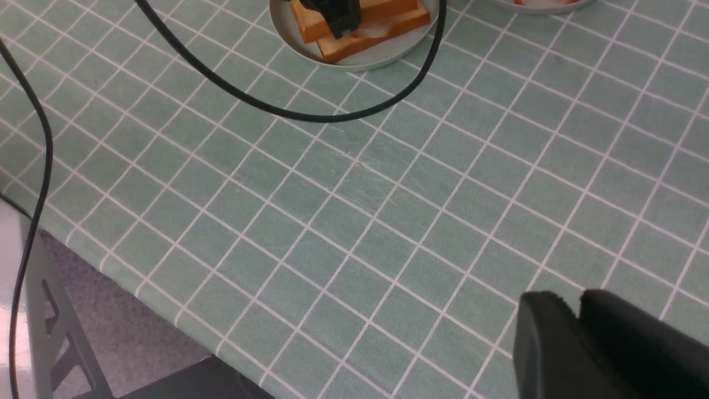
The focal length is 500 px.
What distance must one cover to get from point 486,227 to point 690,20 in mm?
300

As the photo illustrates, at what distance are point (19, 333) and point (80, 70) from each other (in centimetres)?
28.9

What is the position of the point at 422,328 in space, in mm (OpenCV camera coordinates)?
(48, 100, 420)

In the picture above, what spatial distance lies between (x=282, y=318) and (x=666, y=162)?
0.365 metres

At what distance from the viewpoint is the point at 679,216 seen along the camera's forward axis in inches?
16.87

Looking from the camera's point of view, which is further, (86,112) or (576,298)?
(86,112)

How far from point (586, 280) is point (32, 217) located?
527 mm

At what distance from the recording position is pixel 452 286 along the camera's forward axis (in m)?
0.429

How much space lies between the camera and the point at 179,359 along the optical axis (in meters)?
1.163

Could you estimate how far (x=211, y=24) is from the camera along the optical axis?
0.569 meters

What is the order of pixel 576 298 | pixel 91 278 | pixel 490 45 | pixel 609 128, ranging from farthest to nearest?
pixel 91 278 → pixel 490 45 → pixel 609 128 → pixel 576 298

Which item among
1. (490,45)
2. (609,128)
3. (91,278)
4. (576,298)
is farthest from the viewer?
(91,278)

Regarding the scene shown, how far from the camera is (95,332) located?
121.0 cm

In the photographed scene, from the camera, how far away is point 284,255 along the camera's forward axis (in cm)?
45.7

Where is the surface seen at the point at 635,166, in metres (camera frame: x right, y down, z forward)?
(0.241, -0.038, 0.449)

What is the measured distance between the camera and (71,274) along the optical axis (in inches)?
49.94

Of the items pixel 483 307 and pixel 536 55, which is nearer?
pixel 483 307

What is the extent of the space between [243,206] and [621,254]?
338mm

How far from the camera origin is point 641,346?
0.289 feet

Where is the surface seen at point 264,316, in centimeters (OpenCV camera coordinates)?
(-8.8, 9.4, 43.9)

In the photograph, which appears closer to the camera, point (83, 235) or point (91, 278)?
point (83, 235)

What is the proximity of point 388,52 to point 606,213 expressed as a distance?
0.857 feet

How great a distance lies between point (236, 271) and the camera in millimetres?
458
